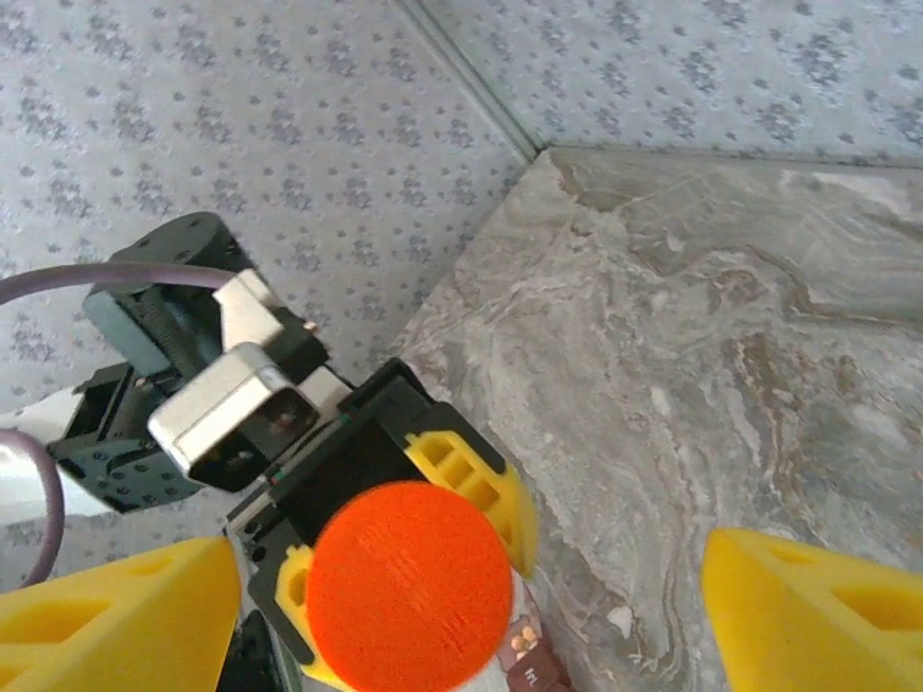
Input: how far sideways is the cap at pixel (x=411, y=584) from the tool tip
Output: left: 1.3 cm
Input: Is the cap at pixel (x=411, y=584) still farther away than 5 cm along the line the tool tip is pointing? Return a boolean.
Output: false
